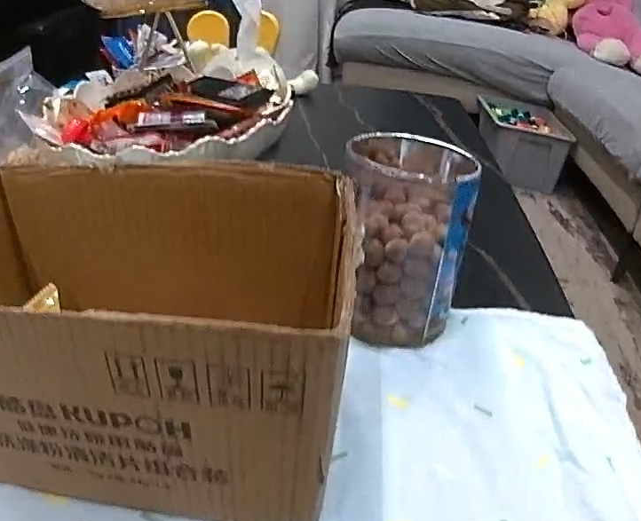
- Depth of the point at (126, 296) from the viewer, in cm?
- 37.2 cm
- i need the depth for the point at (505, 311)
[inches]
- 18.3 in
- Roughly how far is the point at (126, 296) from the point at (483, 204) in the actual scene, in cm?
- 45.0 cm
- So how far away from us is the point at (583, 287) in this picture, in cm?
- 125.6 cm
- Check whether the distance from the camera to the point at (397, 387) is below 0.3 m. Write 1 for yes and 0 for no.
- 0
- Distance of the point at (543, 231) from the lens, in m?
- 1.469 m
